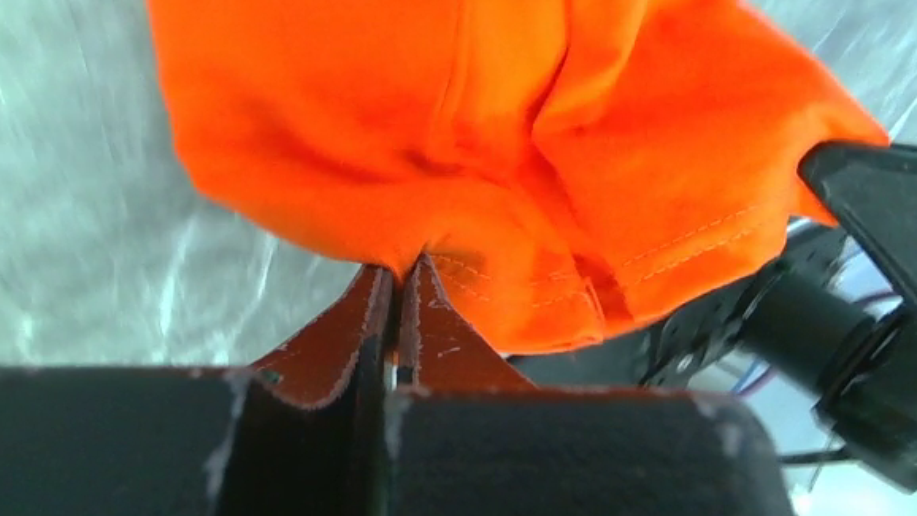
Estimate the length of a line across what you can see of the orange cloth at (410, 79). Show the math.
Real size ≈ 19.2 cm
Endpoints: (162, 79), (833, 79)
Apparent size = 833 − 162 = 671 px
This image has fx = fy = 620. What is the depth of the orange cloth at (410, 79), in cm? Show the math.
Distance from the camera = focal length × real size ÷ apparent size = 620 × 19.2 ÷ 671 = 17.7 cm
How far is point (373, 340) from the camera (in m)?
0.091
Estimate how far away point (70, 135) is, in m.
0.154
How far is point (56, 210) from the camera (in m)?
0.159
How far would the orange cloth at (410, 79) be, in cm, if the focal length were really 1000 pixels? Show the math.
Distance from the camera = focal length × real size ÷ apparent size = 1000 × 19.2 ÷ 671 = 28.6 cm
